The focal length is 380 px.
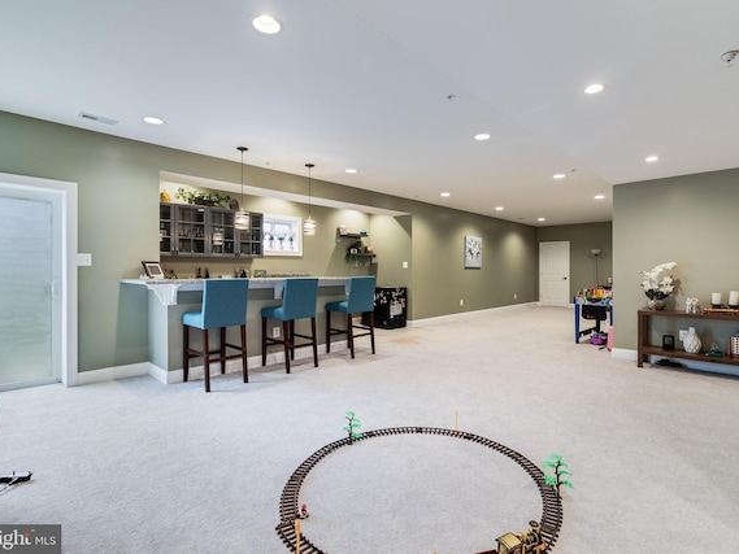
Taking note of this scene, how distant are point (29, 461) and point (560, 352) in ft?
17.7

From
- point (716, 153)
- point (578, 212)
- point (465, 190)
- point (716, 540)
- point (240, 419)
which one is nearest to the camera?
point (716, 540)

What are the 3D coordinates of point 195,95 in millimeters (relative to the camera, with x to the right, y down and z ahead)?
(-1360, -1429, 3077)

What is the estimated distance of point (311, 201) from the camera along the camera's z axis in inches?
236

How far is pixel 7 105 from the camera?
11.1ft

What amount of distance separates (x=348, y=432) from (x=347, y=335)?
8.72 ft

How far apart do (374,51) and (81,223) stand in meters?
3.33

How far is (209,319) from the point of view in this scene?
3.61 meters

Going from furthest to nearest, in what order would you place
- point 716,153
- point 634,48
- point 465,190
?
point 465,190
point 716,153
point 634,48

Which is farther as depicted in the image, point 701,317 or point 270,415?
point 701,317

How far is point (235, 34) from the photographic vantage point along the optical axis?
2.26 metres

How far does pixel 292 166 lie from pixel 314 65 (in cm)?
260

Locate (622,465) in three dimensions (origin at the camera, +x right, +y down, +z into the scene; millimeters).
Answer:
(1474, 1094, 2152)

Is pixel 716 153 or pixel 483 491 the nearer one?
pixel 483 491

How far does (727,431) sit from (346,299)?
3.94 m

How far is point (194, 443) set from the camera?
2.55 metres

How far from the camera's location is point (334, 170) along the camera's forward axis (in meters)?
5.27

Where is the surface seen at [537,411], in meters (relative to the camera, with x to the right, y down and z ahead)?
(1.34, 1.07, 2.98)

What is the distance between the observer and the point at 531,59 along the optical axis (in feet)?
6.94

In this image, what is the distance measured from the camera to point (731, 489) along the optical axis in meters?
1.89

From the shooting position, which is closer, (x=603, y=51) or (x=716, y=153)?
(x=603, y=51)

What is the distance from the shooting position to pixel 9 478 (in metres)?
2.13

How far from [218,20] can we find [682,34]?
2406mm
